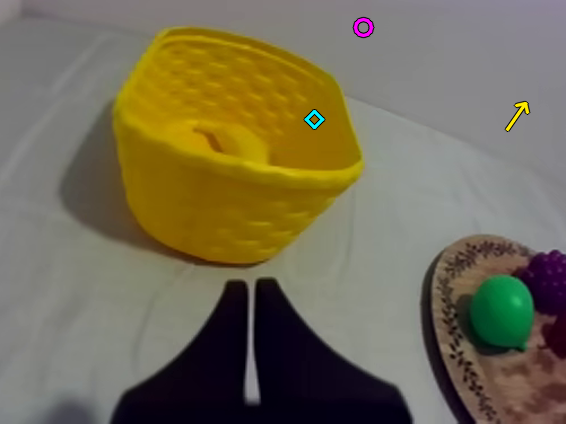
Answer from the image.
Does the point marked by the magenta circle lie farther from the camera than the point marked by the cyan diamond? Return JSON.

{"result": true}

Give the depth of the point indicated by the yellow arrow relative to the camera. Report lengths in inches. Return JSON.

{"result_in": 28.0}

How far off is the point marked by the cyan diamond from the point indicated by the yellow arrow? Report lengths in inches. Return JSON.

{"result_in": 20.1}

